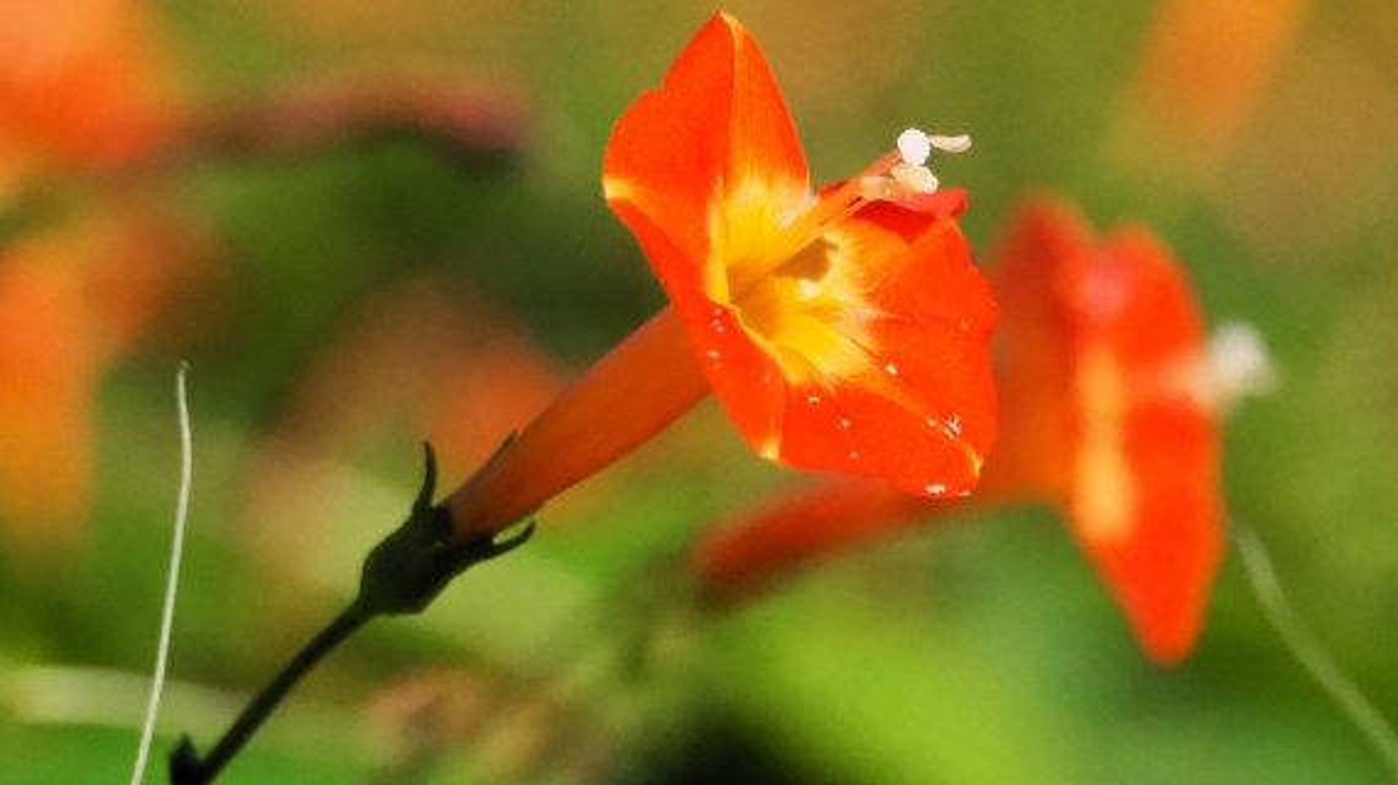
Operator: What's the distance from my viewpoint to the orange flower seen at 1068,430? (Unit: millimetres)
Robot: 136 mm
Operator: What is the distance between the camera and point 1141,582? (Unit: millimetres)
Robot: 128 mm
Operator: Looking at this photo, is point 712,197 farther from the camera than point 297,594?
Robot: no
Operator: Estimate the true distance between point 712,197 and the orange flower seen at 1068,430. (Unit: millimetres)
Robot: 39 mm
Operator: Distance between point 57,79 and point 297,594 please
(Unit: millimetres)
Robot: 31 mm
Operator: Find the depth of point 57,79. (Unit: millimetres)
Robot: 163 mm
